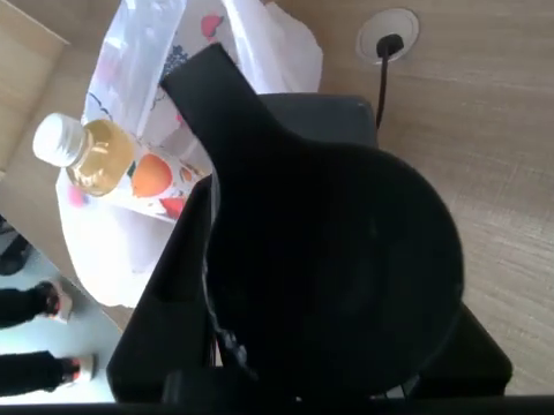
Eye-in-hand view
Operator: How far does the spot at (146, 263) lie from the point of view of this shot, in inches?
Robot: 14.8 inches
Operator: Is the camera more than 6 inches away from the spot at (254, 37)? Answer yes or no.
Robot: yes
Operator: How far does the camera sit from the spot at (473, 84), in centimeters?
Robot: 31.6 centimeters
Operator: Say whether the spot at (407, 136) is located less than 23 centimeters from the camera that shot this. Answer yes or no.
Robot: no
